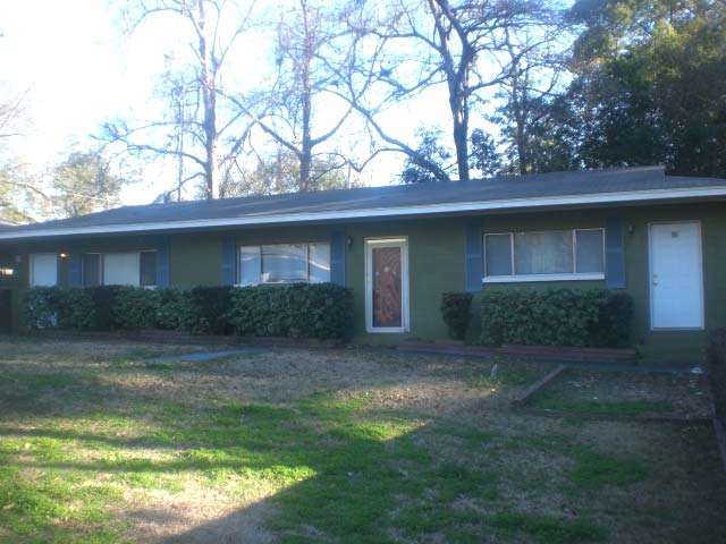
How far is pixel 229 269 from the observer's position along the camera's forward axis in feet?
50.3

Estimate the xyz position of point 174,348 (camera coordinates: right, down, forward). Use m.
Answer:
(-3.45, 1.40, 12.72)

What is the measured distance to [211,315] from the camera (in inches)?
556

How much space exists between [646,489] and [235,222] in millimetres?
10646

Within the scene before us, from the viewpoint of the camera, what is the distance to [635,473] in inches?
213

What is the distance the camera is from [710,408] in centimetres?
730

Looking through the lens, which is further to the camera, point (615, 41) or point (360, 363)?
point (615, 41)

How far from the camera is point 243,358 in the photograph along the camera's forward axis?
11172mm

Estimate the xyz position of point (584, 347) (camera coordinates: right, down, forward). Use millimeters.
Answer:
(3617, 1230, 11344)

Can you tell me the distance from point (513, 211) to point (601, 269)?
1.87 m

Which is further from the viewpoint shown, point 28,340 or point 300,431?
point 28,340

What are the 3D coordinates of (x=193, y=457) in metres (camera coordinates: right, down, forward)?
(-1.40, 1.53, 5.75)

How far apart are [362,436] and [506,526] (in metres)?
2.22

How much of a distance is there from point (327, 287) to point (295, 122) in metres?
20.7

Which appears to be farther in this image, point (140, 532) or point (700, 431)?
point (700, 431)

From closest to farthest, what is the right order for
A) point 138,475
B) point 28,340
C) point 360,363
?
point 138,475 < point 360,363 < point 28,340

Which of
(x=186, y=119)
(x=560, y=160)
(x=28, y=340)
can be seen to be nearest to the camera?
(x=28, y=340)

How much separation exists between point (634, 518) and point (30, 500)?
4.03 metres

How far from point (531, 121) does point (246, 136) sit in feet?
47.6

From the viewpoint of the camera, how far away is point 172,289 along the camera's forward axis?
14.8 metres

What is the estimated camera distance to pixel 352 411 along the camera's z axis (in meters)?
7.42

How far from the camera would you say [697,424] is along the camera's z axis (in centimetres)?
673

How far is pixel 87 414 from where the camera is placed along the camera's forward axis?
718 centimetres
